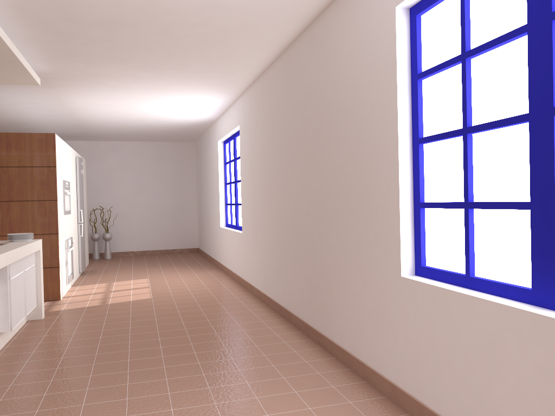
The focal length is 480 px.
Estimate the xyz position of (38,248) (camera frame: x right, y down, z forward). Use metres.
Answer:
(-2.34, 0.40, 4.70)

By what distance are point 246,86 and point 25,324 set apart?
11.4 ft

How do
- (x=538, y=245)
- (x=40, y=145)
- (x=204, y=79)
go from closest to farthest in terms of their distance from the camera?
(x=538, y=245) < (x=204, y=79) < (x=40, y=145)

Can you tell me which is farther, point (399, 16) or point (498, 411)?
point (399, 16)

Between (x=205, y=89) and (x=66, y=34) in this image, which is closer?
(x=66, y=34)

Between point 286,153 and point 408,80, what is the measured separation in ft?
6.48

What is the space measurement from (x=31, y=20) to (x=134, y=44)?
2.71ft

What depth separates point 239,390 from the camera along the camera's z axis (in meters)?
2.87

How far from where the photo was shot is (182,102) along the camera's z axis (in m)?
6.51

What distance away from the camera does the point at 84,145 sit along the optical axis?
33.5 feet

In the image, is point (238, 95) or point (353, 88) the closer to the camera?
point (353, 88)

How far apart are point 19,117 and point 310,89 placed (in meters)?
5.54

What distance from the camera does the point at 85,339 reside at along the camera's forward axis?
4.04 m

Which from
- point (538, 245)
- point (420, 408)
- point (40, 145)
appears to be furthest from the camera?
point (40, 145)

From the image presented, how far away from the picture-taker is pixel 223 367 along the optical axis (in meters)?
3.28

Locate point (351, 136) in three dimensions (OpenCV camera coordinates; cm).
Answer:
(48, -46, 311)

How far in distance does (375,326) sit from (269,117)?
8.99ft

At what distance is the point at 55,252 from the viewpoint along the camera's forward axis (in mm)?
5737

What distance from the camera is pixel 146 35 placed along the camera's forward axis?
3.90m

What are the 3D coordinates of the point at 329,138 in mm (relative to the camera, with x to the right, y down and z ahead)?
(373, -501, 3460)

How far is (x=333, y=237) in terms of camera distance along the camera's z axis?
3.45 meters

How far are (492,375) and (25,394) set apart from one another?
2616mm

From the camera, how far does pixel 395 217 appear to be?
2604 mm
